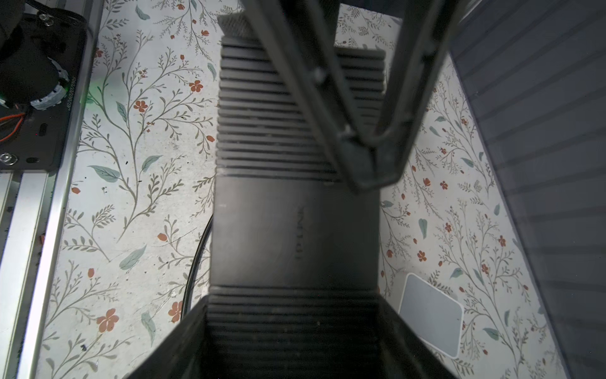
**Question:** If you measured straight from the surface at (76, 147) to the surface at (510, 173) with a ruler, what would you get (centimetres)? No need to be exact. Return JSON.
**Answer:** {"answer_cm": 75}

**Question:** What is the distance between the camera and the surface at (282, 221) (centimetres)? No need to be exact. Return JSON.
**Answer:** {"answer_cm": 8}

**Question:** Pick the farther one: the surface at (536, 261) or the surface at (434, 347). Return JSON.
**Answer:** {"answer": "surface at (536, 261)"}

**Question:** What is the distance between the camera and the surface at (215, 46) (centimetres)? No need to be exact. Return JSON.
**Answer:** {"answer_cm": 35}

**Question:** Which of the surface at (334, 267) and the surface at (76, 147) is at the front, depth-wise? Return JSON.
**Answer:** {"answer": "surface at (334, 267)"}

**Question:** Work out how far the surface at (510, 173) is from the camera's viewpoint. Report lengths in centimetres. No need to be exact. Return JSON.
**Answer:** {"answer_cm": 46}

